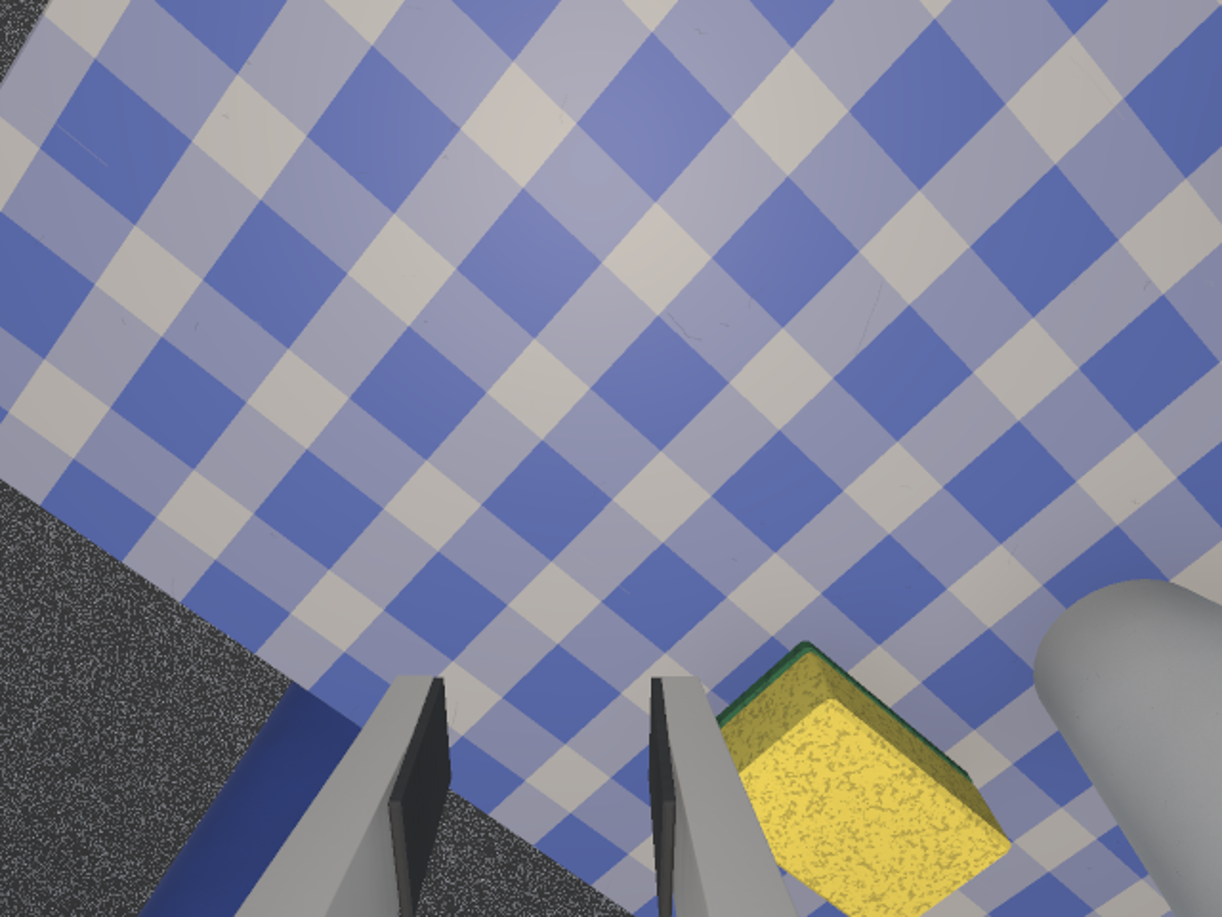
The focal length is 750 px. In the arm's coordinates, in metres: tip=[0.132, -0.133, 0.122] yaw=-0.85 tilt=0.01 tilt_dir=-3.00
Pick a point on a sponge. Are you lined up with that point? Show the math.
Sponge: pixel (856, 791)
Going straight down, the gripper lands at: (575, 502)
Offset right in the picture ≈ 0.088 m
Offset up in the picture ≈ -0.082 m
Picture right, in the arm's axes = (cos(yaw), sin(yaw)) = (cos(-0.85), sin(-0.85)) = (0.660, -0.751)
Picture up, in the arm's axes = (-sin(yaw), cos(yaw)) = (0.751, 0.660)
Move = offset right * picture right + offset up * picture up = 0.088 * (0.660, -0.751) + (-0.082) * (0.751, 0.660) = (-0.004, -0.120) m
Goal = tip + move = (0.132, -0.133) + (-0.004, -0.120) = (0.128, -0.253) m
Length of the move = sqrt((-0.004)^2 + (-0.120)^2) = 0.120 m
Lined up (within 0.02 m)? 0.120 >= 0.02, so no
